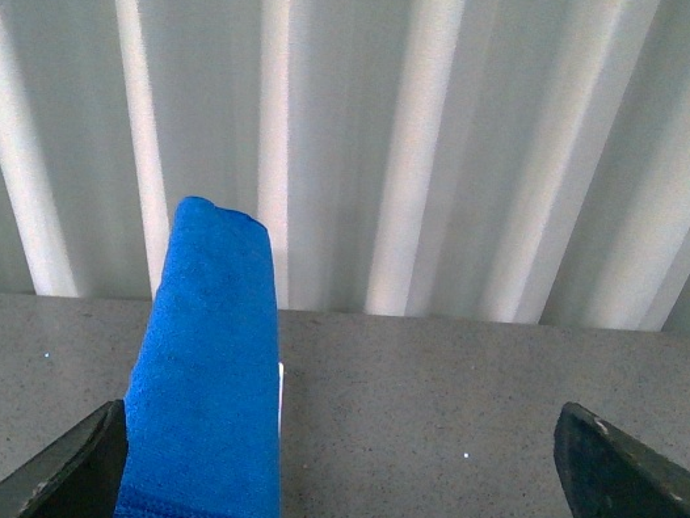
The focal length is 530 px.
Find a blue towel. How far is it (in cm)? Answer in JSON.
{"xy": [200, 488], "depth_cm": 28.2}
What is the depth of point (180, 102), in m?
0.550
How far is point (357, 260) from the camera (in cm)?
67.0
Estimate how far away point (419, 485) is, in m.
0.443
